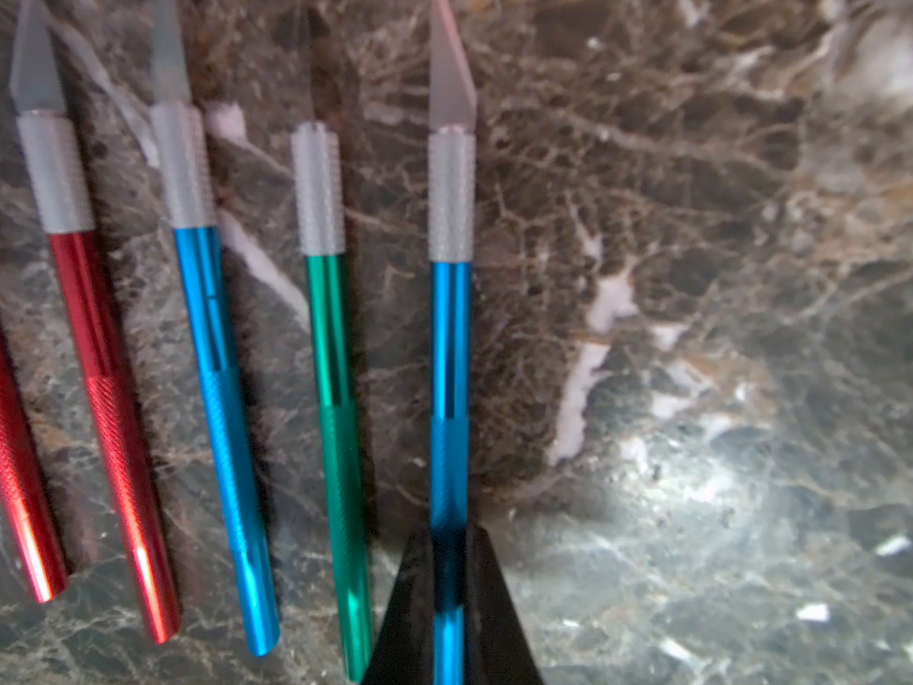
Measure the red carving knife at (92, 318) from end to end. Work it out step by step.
Actual size ≈ 13.0 cm
Opposite edges: (18, 19), (171, 636)
Apparent size = √((171 - 18)² + (636 - 19)²) = 636 px
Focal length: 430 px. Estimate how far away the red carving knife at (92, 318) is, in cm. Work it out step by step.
Distance from the camera = focal length · actual size / apparent size = 430 · 13.0 / 636 = 8.8 cm
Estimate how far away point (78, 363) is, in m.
0.09
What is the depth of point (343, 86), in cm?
7.8
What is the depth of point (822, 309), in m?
0.08
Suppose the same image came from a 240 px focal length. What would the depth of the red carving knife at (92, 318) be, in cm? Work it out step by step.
Distance from the camera = focal length · actual size / apparent size = 240 · 13.0 / 636 = 4.9 cm
